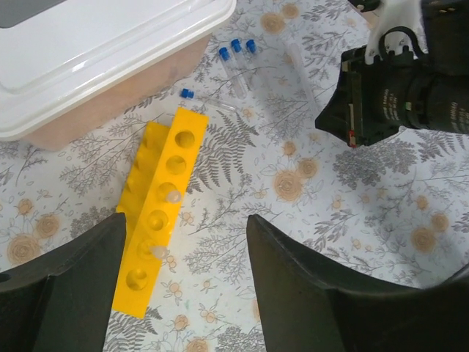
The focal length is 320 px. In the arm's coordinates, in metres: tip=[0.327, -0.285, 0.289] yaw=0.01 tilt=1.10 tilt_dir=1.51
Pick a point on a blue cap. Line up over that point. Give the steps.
Blue cap: at (236, 44)
Where the gripper would land: (166, 236)
Error right in the picture ≈ 0.105 m
Error up in the picture ≈ 0.293 m
Picture right, in the arm's axes = (cos(yaw), sin(yaw)) = (cos(0.01), sin(0.01)) = (1.000, 0.010)
Picture up, in the arm's axes = (-sin(yaw), cos(yaw)) = (-0.010, 1.000)
Move = error right × picture right + error up × picture up = 0.105 × (1.000, 0.010) + 0.293 × (-0.010, 1.000) = (0.102, 0.294) m
Target = tip + move = (0.327, -0.285) + (0.102, 0.294) = (0.429, 0.009) m
Length of the move = √(0.102² + 0.294²) = 0.311 m
Lined up to begin with (within 0.02 m)? 0.311 ≥ 0.02, so no
